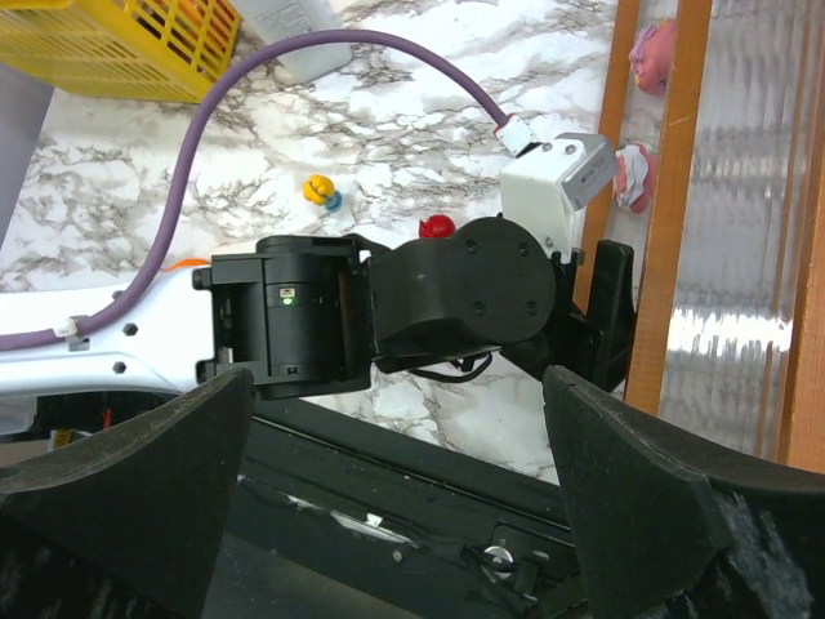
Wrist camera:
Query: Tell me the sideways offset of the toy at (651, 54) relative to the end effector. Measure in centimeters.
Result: Approximately 20.9 cm to the right.
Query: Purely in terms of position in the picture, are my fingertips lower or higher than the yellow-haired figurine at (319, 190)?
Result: In the picture, the fingertips appear lower than the yellow-haired figurine at (319, 190).
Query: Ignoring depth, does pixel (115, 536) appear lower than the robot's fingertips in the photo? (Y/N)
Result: Y.
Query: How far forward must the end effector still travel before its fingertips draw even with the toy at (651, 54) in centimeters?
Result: 35.9 cm or so.
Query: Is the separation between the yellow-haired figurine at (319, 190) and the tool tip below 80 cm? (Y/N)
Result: Y
